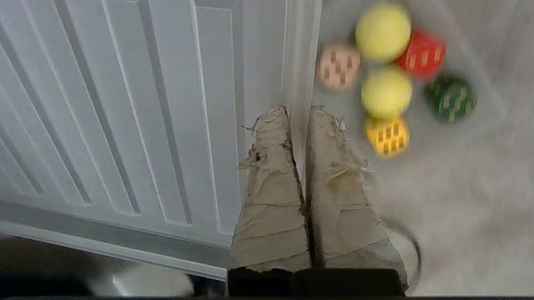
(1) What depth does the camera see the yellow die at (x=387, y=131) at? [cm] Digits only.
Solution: 41.4
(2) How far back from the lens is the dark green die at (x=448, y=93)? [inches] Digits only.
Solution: 15.3
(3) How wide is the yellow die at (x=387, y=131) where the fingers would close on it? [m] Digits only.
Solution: 0.054
